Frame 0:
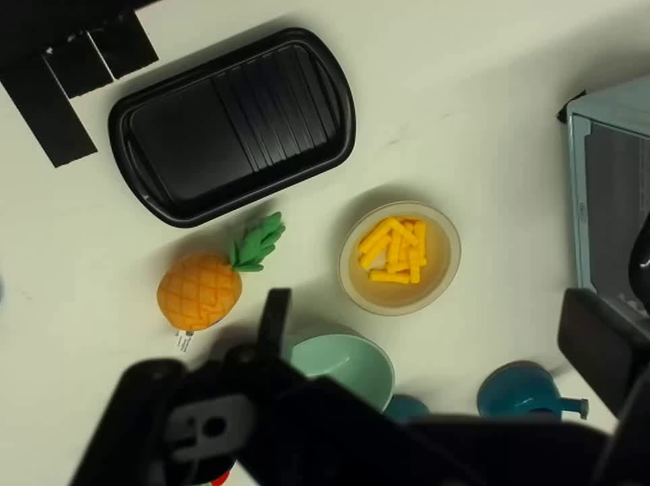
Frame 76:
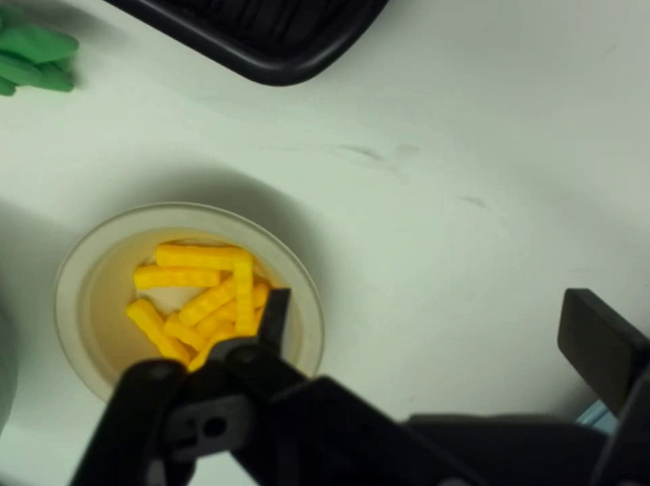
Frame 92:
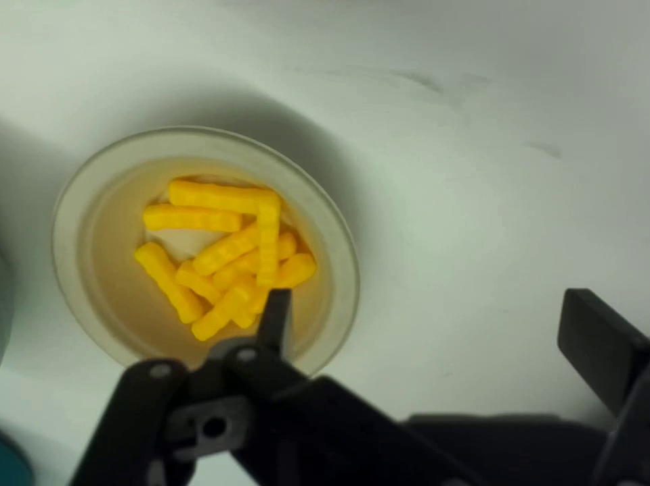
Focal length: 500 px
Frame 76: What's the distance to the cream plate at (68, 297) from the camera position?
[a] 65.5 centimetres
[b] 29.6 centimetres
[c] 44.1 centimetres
[b]
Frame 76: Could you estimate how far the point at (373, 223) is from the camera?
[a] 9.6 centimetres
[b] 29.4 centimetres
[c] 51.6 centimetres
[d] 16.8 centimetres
[b]
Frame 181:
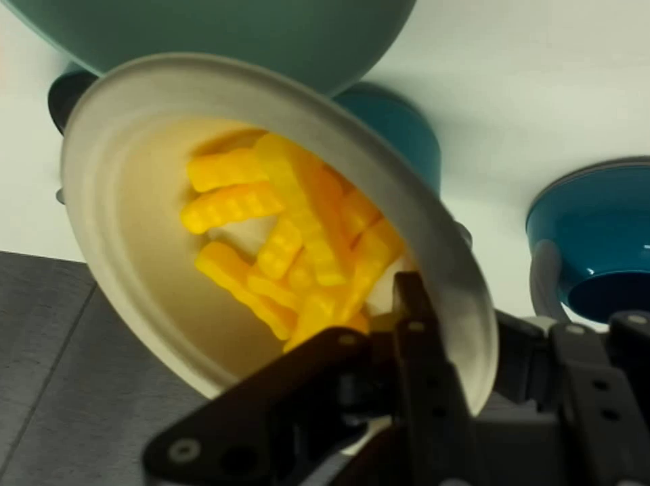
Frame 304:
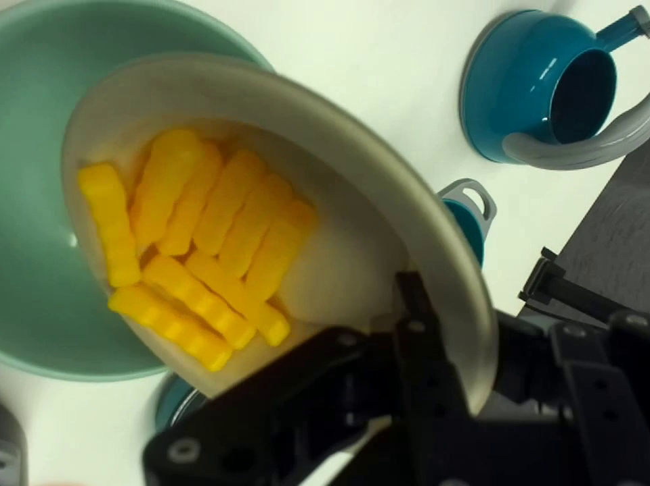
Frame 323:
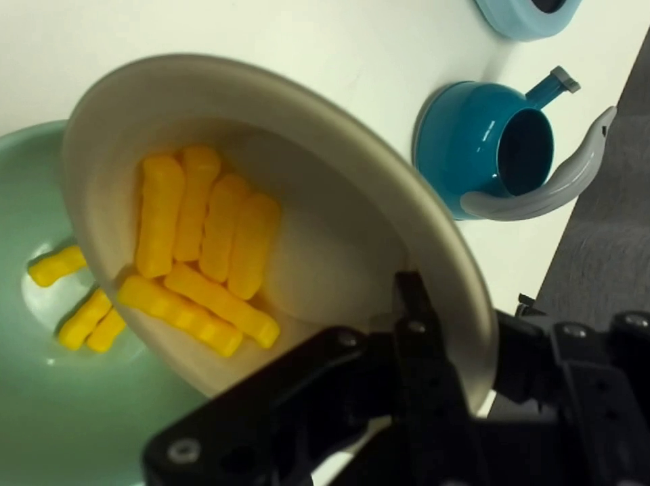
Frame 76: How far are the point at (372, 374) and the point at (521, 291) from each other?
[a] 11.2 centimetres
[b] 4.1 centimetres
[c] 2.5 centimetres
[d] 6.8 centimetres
[a]
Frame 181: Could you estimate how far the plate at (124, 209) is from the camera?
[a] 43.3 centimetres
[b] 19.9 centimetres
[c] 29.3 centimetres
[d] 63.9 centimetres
[b]
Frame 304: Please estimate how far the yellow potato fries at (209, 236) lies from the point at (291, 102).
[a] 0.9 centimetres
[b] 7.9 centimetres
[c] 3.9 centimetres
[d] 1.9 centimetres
[b]
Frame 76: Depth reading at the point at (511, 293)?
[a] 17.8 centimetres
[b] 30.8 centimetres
[b]
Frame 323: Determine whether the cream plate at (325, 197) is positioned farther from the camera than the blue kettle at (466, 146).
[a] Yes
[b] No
[b]
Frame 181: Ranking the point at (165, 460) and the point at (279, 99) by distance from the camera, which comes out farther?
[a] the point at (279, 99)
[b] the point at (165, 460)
[a]
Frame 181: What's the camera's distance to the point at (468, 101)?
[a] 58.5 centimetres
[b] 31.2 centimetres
[b]
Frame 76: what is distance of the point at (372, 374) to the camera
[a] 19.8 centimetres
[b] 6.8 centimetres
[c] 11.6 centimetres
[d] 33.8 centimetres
[d]
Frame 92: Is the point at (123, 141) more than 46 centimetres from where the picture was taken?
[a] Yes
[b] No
[b]
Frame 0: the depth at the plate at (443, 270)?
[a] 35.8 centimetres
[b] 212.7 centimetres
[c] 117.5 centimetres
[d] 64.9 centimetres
[d]
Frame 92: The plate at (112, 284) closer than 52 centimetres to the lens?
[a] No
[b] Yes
[b]
